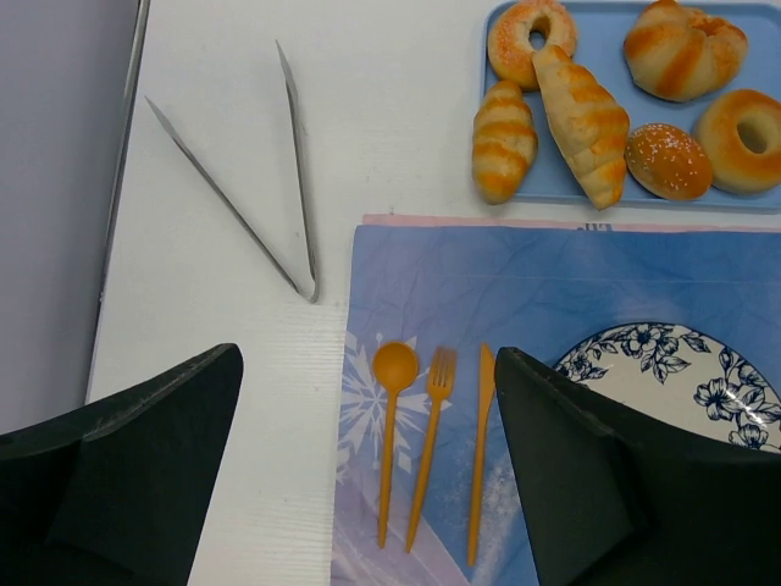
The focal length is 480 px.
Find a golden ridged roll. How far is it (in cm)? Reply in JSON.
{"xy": [505, 137], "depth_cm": 42.9}
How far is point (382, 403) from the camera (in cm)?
43.1
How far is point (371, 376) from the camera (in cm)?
43.6
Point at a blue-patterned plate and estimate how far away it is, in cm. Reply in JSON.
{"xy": [668, 371], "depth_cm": 41.1}
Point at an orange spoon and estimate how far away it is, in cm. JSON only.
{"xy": [394, 365], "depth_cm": 43.1}
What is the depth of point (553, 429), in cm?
10.0
